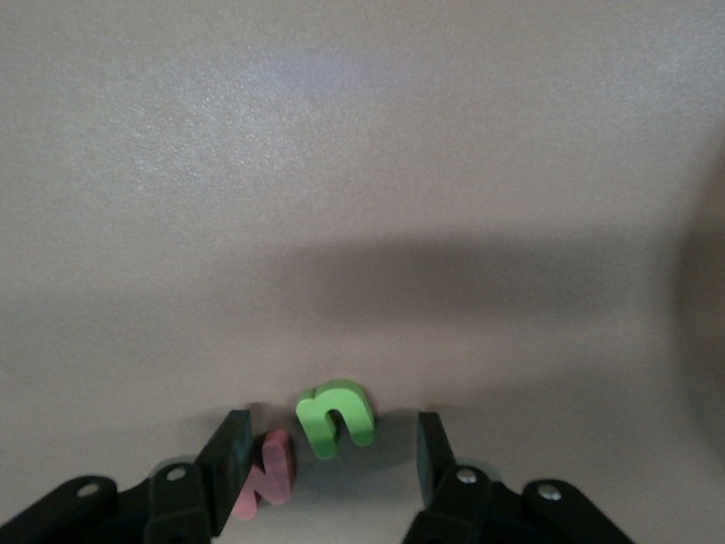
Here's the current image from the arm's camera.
Is distance camera to the spot at pixel (74,405) smaller than 0.07 m? Answer in JSON.
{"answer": false}
What depth does the camera see the spot at pixel (681,215) at (m)? Answer in JSON.
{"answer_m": 0.148}
What distance separates the green letter at (337,397) from the spot at pixel (461,372) (m)? Answer in JSON.
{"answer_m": 0.046}
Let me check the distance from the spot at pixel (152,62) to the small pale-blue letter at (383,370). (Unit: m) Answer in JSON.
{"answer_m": null}
